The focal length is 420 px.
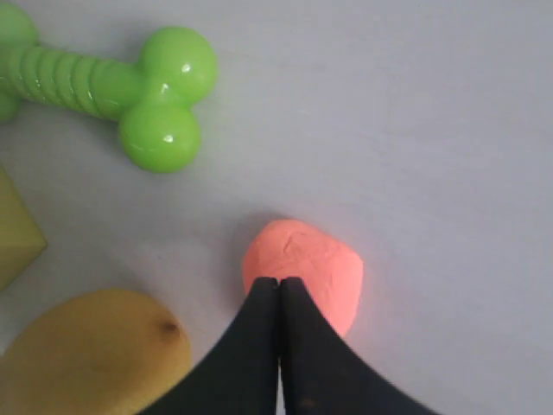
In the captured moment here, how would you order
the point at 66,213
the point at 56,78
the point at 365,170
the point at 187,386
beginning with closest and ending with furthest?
the point at 187,386 < the point at 365,170 < the point at 56,78 < the point at 66,213

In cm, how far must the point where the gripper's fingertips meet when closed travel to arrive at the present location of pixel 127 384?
5.3

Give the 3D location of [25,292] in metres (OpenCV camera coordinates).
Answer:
(-0.121, 0.049, 0.209)

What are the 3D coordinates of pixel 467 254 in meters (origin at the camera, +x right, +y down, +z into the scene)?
(0.067, 0.022, 0.149)

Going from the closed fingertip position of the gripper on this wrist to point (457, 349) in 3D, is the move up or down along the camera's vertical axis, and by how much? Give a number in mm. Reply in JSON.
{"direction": "down", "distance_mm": 21}

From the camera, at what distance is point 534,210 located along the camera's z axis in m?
0.14

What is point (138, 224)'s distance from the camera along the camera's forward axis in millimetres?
192

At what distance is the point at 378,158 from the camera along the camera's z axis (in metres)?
0.16

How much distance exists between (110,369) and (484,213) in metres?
0.13

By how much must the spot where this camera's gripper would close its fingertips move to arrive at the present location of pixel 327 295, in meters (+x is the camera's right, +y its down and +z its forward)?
(0.016, 0.001, 0.023)

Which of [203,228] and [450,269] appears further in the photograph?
[203,228]

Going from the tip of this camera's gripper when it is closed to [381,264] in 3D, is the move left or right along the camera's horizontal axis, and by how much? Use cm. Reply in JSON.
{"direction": "right", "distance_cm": 3.8}

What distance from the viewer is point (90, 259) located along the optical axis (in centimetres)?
19.8

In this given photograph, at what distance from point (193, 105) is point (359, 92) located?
0.236ft

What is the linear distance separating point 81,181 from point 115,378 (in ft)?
0.35

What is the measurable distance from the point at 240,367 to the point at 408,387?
101 mm

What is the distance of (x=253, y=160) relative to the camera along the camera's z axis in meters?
0.18

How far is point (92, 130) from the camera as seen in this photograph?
20.4 cm

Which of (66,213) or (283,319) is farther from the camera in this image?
(66,213)

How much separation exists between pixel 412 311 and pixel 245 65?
0.12 m

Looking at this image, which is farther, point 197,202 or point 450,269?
point 197,202

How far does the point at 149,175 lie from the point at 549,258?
158mm

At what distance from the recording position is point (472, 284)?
14.8cm

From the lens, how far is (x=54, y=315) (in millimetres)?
144

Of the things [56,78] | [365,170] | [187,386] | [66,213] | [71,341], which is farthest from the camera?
[66,213]

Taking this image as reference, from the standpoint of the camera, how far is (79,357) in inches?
5.16

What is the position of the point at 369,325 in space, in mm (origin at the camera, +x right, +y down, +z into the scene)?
(35, 49, 157)
